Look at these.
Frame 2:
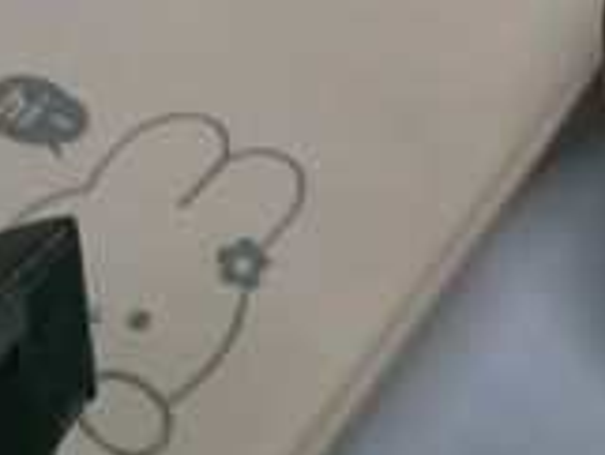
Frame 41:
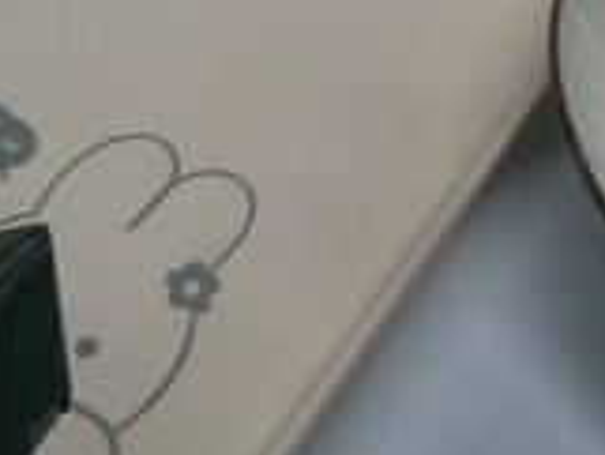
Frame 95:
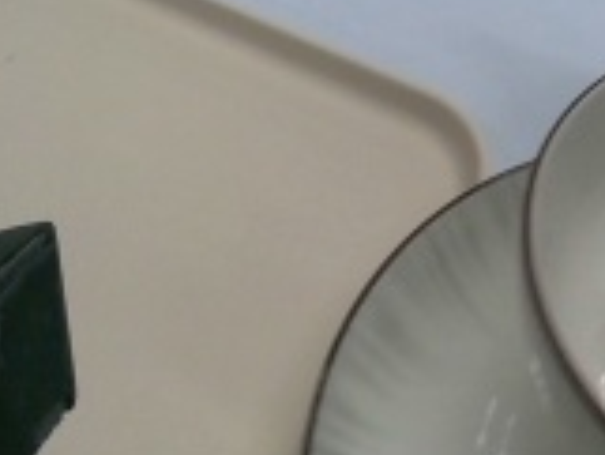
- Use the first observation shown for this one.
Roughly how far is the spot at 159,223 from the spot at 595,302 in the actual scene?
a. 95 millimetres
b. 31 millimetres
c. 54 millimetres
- a.
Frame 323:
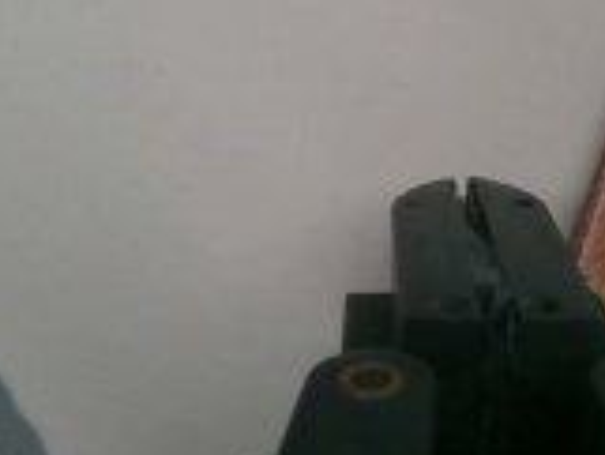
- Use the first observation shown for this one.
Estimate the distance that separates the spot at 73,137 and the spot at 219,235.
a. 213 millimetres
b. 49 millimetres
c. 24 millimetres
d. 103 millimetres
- b.
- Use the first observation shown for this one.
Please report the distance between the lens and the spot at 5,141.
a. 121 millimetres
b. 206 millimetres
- b.
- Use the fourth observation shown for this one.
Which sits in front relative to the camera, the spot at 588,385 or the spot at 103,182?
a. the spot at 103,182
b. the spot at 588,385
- b.
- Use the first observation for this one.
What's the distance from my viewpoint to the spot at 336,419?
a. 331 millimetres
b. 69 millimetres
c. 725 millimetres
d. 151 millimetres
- d.
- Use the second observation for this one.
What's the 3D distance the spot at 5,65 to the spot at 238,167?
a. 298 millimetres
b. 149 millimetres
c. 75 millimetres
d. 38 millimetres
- c.
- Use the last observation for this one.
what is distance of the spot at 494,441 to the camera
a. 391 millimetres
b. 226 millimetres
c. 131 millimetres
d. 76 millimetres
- d.
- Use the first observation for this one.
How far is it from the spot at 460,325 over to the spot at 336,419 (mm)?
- 32 millimetres
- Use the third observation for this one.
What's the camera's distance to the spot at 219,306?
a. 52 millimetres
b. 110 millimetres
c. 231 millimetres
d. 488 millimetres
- c.
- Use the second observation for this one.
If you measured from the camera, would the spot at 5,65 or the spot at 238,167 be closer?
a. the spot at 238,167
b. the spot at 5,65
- a.
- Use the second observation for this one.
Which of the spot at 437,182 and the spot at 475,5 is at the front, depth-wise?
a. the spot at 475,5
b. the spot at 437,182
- b.
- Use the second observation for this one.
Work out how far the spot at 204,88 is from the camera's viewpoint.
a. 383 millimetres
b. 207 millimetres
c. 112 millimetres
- b.
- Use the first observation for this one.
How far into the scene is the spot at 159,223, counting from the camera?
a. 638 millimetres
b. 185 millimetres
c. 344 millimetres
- b.
